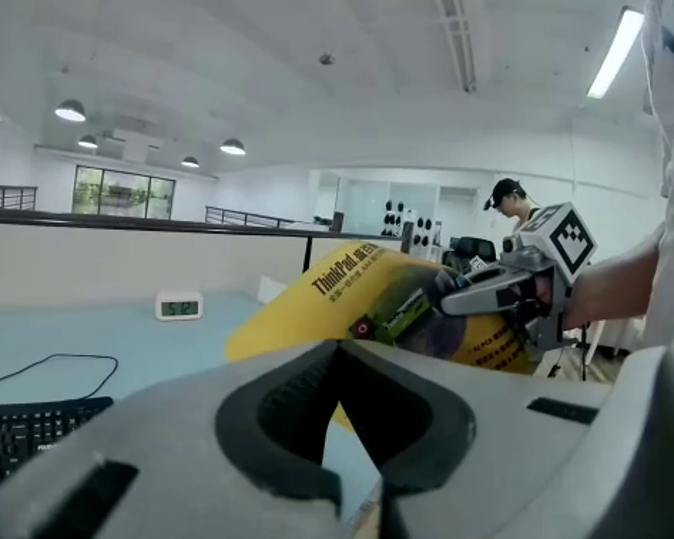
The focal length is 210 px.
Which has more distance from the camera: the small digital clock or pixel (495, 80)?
pixel (495, 80)
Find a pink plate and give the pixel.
pink plate not found
